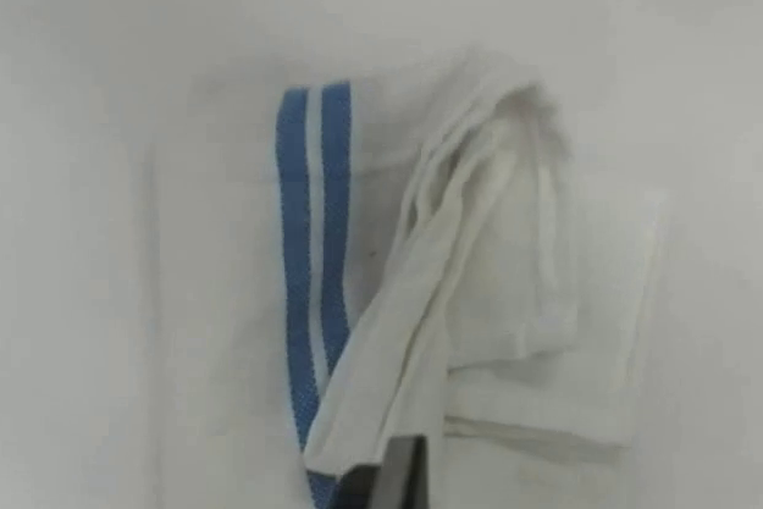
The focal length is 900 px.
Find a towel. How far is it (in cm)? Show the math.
Pixel: (404, 277)
Edge pixels: (158, 297), (647, 300)
Size in pixels = √((647 - 158)² + (300 - 297)²) = 489 px
True size ≈ 18.7 cm
Distance = focal length × true size / size in pixels = 900 × 18.7 / 489 = 34.4 cm
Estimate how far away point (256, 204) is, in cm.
32.2
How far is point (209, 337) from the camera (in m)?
0.33
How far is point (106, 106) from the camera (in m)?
0.30
